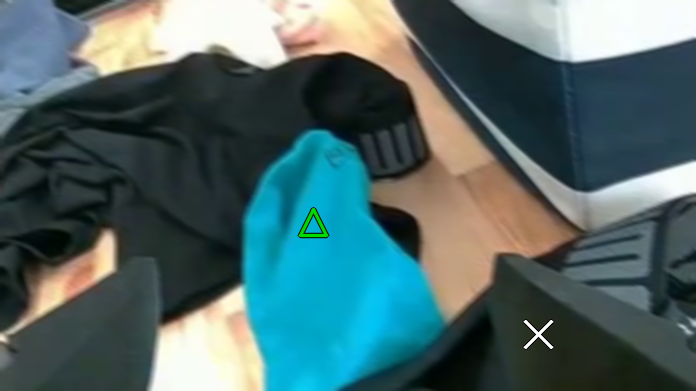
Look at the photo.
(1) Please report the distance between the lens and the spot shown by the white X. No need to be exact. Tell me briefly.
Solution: Maybe 9 cm.
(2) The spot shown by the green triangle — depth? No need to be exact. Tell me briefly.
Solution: Roughly 24 cm.
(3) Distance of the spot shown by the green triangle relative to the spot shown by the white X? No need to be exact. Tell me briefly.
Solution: Estimated: 16 cm.
